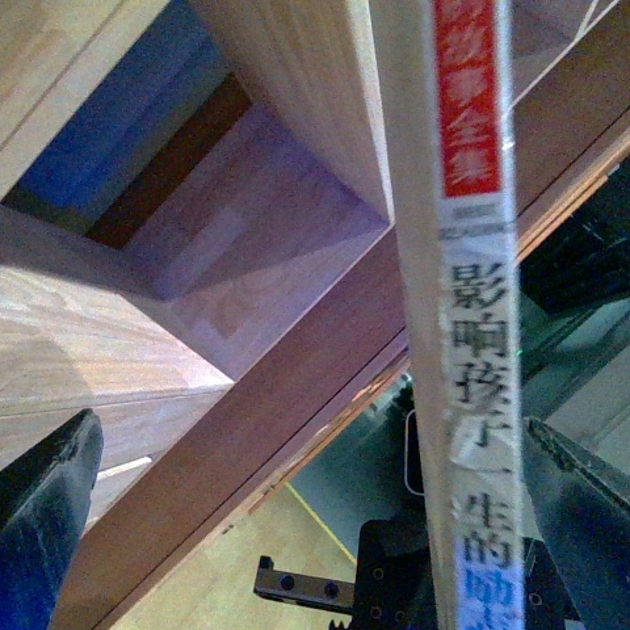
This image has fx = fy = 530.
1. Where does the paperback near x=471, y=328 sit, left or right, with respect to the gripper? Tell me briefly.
Right, that's it.
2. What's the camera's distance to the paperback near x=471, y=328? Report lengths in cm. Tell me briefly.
Estimated at 7.2 centimeters.
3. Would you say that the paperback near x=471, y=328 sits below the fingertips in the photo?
No.
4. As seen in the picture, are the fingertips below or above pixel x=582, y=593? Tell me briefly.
In the picture, the fingertips are above pixel x=582, y=593.
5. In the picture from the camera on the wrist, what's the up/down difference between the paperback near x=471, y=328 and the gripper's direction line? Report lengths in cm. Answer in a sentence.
Offset is 3.3 centimeters up.
